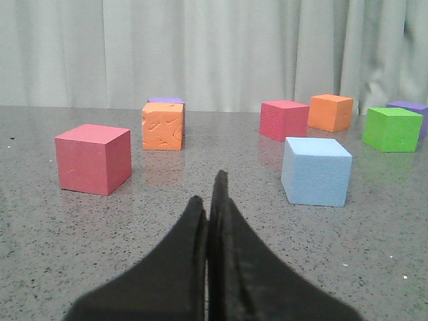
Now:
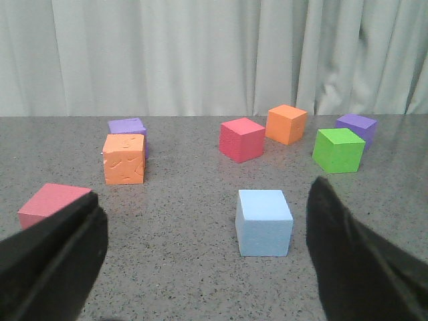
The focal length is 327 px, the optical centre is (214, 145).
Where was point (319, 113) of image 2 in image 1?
[364, 113]
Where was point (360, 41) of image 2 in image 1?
[405, 37]
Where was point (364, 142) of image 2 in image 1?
[421, 117]
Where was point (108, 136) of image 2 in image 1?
[148, 103]
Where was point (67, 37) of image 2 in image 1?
[114, 29]
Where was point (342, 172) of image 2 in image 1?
[397, 151]
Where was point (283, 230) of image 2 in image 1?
[340, 169]
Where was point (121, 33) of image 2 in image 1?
[164, 26]
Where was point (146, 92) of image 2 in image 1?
[185, 86]
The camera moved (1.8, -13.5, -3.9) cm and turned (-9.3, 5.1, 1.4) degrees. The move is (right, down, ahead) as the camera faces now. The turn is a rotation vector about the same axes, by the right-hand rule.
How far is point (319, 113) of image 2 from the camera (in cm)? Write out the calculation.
In image 1: (364, 113)
Lens distortion: small
With the camera's turn undone = (364, 113) rotated by (9.3, -5.1, -1.4) degrees = (332, 57)
Disparity in y = 57 − 113 = -56 px
Pixels from centre = 57 − 145 = -88 px
Depth = (focal length × move down − pixels from centre × move ahead) ÷ disparity = (327 × (-13.5) − (-88) × (-3.9)) ÷ (-56) = (-4414.5 − 343.2) ÷ (-56) = -4757.7 ÷ (-56) = 85.0 cm
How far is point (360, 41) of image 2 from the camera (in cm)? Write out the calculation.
In image 1: (405, 37)
Lens distortion: small
With the camera's turn undone = (405, 37) rotated by (9.3, -5.1, -1.4) degrees = (376, -23)
Disparity in y = -23 − 41 = -64 px
Pixels from centre = -23 − 145 = -168 px
Depth = (focal length × move down − pixels from centre × move ahead) ÷ disparity = (327 × (-13.5) − (-168) × (-3.9)) ÷ (-64) = (-4414.5 − 655.2) ÷ (-64) = -5069.7 ÷ (-64) = 79.2 cm
